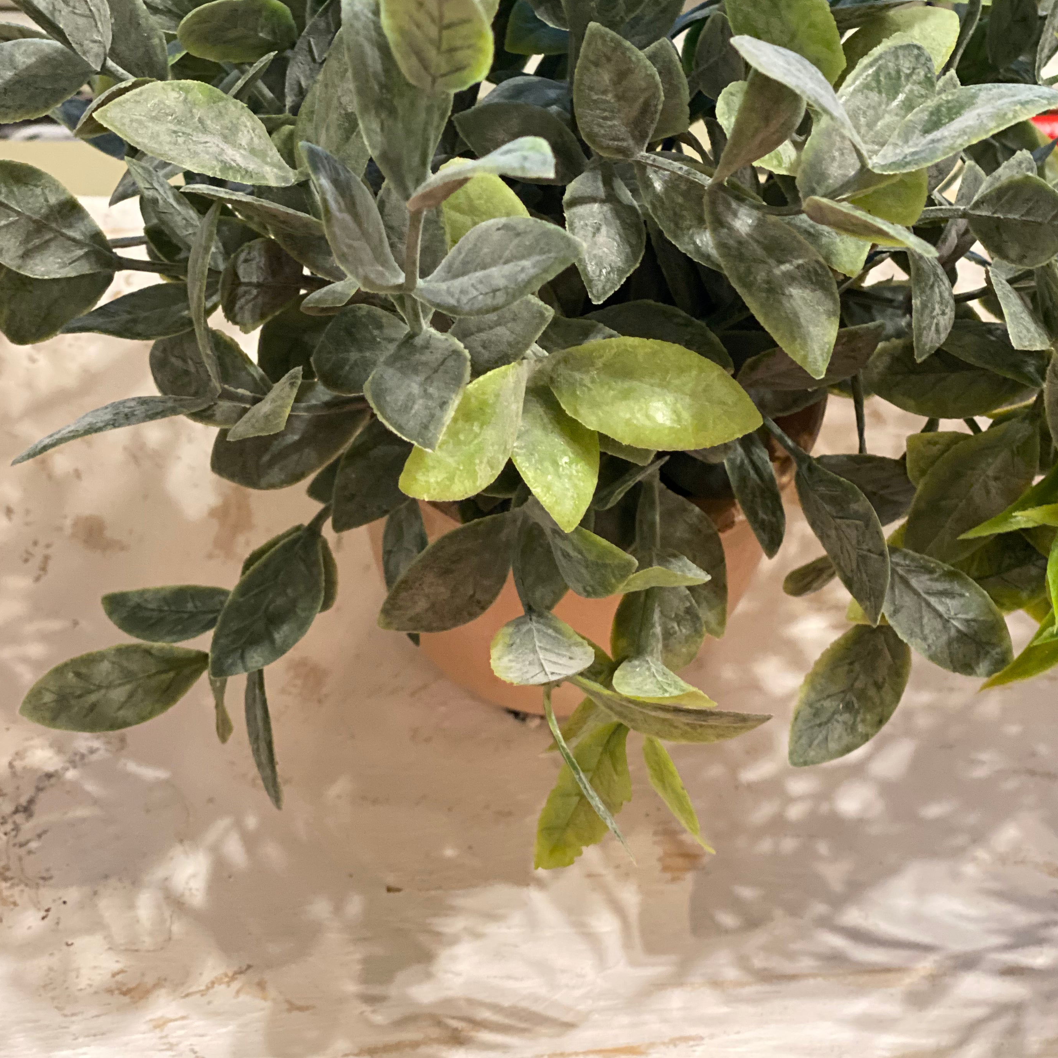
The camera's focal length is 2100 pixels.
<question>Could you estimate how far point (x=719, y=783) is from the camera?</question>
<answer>About 61.0 cm.</answer>
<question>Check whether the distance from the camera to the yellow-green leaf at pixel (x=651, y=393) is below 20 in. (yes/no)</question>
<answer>Yes.</answer>
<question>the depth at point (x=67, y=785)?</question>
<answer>About 59.9 cm.</answer>
